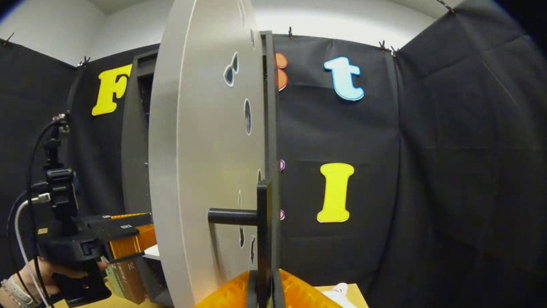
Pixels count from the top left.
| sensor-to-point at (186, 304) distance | 78 mm |
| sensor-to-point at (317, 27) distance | 587 mm |
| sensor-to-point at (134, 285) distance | 273 mm |
